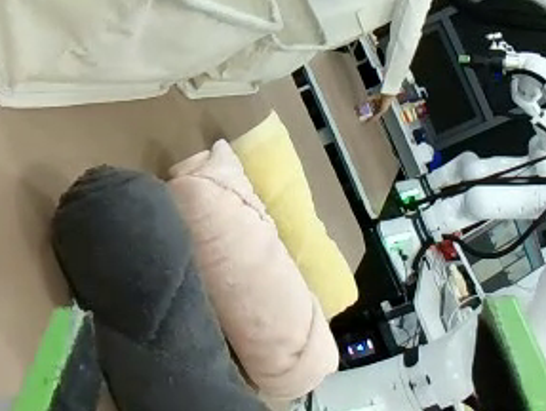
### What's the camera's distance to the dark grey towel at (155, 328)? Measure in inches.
about 14.6 in

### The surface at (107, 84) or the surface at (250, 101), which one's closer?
the surface at (107, 84)

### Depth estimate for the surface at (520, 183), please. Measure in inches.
about 84.0 in

